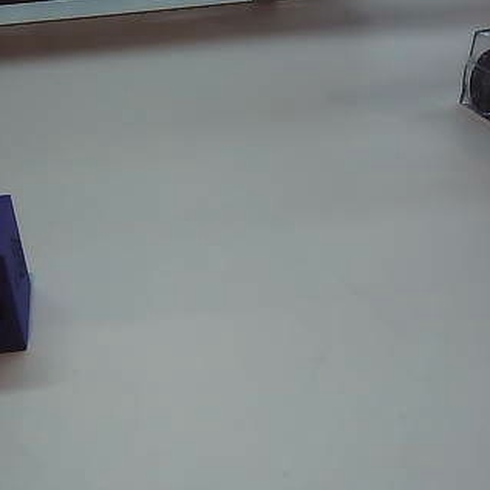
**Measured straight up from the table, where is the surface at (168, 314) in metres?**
0.000 metres

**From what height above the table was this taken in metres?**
0.208 metres

